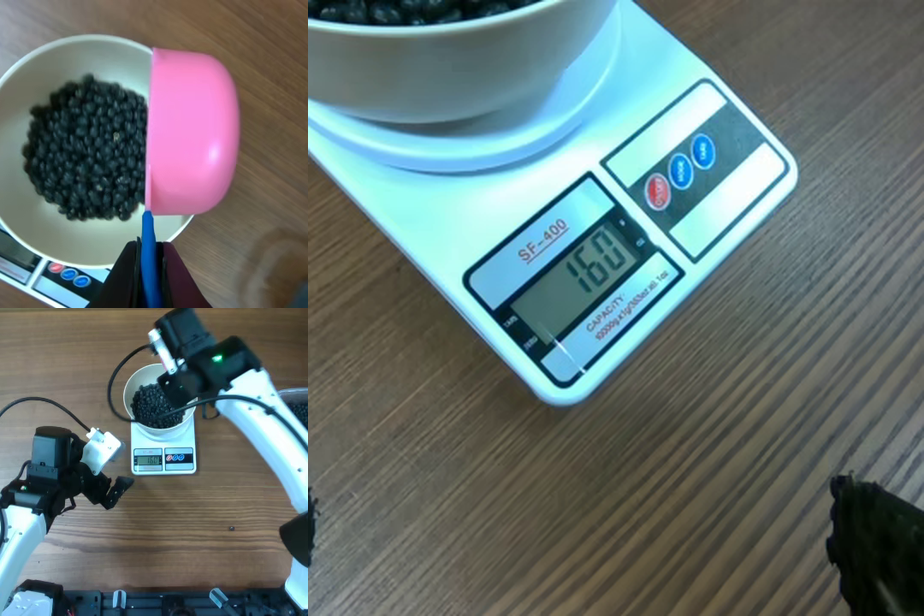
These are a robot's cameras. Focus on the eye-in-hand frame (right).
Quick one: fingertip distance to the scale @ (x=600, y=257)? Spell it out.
Thirteen centimetres.
